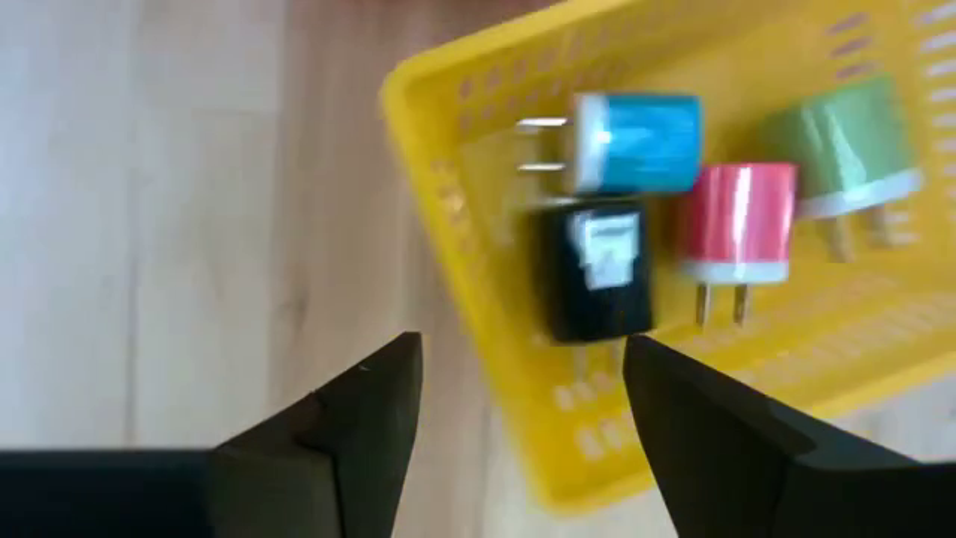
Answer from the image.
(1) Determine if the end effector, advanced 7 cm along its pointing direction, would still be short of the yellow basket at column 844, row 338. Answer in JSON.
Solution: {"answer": false}
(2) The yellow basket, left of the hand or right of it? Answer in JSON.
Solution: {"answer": "right"}
